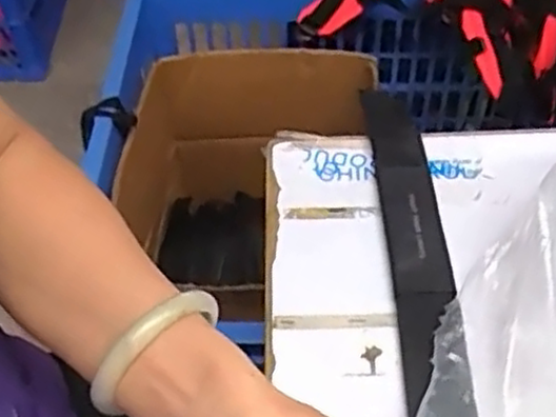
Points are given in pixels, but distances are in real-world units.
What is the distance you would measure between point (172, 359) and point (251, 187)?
876mm

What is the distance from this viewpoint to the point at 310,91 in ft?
3.617

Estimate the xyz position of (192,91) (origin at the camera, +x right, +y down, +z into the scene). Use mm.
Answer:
(-129, -176, 1150)

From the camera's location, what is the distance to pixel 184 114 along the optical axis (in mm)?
1164

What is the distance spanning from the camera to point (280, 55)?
1100 millimetres

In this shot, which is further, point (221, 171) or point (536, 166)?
point (221, 171)

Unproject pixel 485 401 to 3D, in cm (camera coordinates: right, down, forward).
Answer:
(11.7, 10.9, 42.7)

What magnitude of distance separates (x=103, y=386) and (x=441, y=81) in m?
1.000

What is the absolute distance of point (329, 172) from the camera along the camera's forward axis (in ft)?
1.790

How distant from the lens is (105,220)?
365mm

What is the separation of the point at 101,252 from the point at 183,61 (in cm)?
81.9

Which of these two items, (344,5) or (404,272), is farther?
(344,5)

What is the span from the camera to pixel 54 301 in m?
0.344

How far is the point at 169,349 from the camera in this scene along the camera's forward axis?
1.035ft

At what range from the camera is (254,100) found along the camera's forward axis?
113.5cm

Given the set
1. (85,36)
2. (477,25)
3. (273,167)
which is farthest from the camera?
(85,36)

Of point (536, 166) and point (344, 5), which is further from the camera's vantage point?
point (344, 5)

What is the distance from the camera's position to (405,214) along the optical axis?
50.9 centimetres

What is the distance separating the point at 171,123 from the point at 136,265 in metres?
0.838

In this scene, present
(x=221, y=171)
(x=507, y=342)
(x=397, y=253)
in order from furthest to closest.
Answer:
(x=221, y=171), (x=397, y=253), (x=507, y=342)

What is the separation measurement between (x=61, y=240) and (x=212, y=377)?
3.99 inches

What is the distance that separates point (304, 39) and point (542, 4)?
0.340m

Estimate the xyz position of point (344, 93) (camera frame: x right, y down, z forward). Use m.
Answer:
(0.095, -0.164, 1.086)
